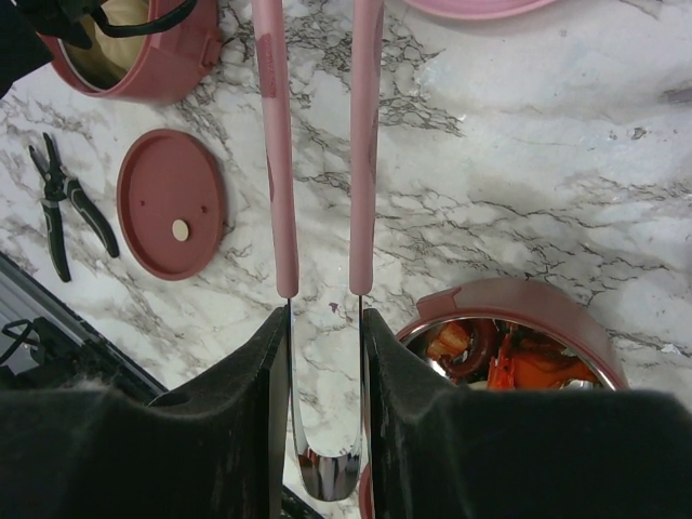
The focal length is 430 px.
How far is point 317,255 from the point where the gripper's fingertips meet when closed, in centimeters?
21.5

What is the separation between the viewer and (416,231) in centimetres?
31.8

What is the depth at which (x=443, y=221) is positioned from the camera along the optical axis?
1.011 ft

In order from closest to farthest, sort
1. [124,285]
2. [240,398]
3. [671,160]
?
[240,398] < [671,160] < [124,285]

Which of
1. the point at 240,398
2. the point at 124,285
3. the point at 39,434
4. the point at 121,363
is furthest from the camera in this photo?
the point at 121,363

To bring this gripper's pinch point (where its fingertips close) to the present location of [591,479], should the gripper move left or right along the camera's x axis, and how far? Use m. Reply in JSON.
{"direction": "right", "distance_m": 0.023}

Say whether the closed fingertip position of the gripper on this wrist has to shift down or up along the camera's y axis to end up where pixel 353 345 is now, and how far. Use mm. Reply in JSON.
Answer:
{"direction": "down", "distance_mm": 51}

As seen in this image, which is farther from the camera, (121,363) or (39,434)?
(121,363)

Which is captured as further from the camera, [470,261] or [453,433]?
[470,261]

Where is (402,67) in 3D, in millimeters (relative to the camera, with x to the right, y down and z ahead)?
(38, -138, 299)

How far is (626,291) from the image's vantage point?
0.266m

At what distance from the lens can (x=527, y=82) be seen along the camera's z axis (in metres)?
0.267

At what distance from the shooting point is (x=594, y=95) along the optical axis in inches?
9.94

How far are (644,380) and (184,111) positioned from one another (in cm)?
42.6

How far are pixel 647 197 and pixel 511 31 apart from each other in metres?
0.131

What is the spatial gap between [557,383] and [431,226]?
0.434 ft

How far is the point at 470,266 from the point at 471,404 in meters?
0.284

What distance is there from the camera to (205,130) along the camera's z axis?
0.386 m

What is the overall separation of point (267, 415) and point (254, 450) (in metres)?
0.011

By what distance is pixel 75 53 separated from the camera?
0.376m

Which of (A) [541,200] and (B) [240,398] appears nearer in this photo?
(B) [240,398]

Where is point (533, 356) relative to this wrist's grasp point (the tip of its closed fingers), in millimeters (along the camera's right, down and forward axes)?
(120, 39, 113)

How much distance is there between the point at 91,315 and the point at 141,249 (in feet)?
0.504

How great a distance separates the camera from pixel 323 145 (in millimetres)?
338

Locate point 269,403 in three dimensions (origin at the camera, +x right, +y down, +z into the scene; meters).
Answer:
(-0.016, 0.028, 0.085)

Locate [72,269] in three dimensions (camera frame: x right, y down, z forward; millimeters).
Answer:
(-343, 9, 521)

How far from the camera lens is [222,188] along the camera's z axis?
15.39 inches
